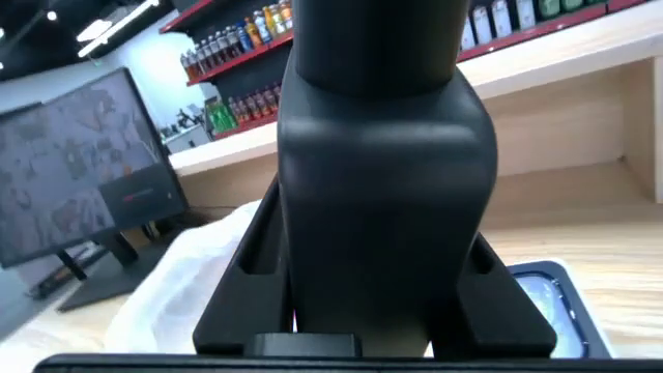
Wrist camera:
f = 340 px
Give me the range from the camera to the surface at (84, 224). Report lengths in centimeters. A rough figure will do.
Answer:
71 centimeters
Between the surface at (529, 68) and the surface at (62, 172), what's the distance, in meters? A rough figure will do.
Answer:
0.83 meters
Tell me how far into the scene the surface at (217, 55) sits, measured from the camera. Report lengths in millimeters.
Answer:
2291 millimeters
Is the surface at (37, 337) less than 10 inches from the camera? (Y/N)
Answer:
N
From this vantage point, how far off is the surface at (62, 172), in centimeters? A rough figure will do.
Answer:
69 centimeters
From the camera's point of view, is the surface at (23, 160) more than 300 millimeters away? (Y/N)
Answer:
Y
